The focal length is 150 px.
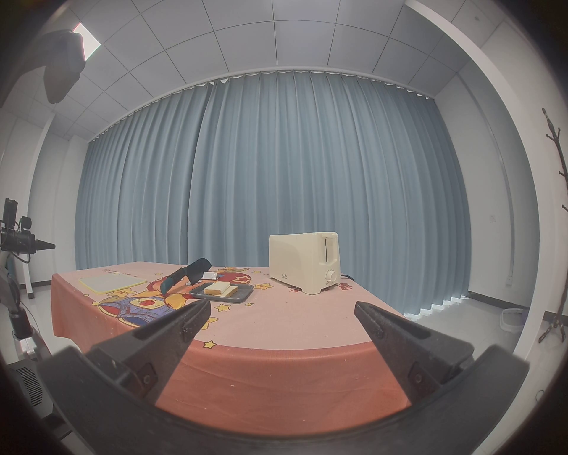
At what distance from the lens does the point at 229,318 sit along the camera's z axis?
26.0cm

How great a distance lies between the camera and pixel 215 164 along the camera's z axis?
4.244ft

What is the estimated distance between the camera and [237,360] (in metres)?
0.16

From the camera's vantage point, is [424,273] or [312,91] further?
[312,91]

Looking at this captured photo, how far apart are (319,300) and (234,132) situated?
1572 millimetres

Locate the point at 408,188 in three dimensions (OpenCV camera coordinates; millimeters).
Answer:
(1222, -388, 1232)

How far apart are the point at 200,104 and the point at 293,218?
170.2 cm

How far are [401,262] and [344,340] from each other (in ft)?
4.74

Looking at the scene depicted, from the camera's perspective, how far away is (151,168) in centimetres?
133.1

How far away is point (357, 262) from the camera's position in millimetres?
1230

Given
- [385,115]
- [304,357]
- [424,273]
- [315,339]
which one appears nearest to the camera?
[304,357]

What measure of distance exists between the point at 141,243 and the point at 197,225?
790 millimetres

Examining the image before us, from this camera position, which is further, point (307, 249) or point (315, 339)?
point (307, 249)

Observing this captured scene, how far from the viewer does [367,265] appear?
1.23 meters

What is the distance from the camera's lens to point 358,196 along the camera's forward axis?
1262 millimetres

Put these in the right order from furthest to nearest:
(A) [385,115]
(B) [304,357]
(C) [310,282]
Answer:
1. (A) [385,115]
2. (C) [310,282]
3. (B) [304,357]

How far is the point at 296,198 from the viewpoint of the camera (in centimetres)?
126.2

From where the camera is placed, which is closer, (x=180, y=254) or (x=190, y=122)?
(x=180, y=254)

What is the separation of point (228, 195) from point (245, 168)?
0.28 m

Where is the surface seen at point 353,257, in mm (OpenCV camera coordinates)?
(582, 245, 1226)

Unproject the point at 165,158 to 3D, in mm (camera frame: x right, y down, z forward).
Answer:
(-1286, -753, 1339)

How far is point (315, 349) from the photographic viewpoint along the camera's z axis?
0.565 ft

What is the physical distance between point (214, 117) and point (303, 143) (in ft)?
3.30
